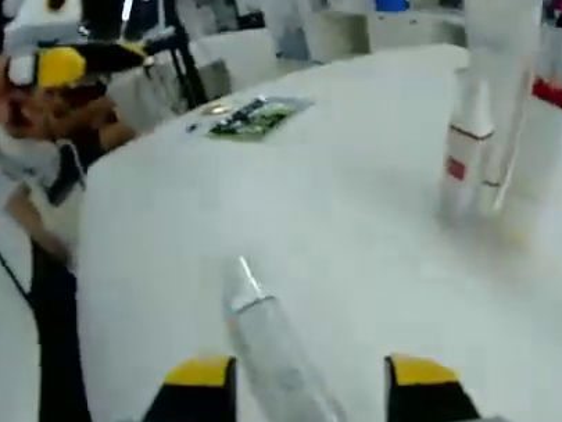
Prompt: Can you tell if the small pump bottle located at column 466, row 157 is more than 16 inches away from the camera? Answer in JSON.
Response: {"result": false}

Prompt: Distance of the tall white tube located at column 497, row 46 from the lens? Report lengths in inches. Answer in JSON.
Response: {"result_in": 5.1}

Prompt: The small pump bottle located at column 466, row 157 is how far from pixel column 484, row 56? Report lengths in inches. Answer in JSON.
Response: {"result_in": 3.0}

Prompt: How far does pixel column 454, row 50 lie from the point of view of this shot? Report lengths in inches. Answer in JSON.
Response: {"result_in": 28.7}

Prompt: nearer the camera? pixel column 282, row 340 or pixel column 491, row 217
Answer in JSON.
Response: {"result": "pixel column 282, row 340"}

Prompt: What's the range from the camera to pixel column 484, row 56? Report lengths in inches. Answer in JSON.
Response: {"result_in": 5.6}

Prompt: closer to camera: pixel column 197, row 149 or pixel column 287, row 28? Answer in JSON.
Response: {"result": "pixel column 197, row 149"}

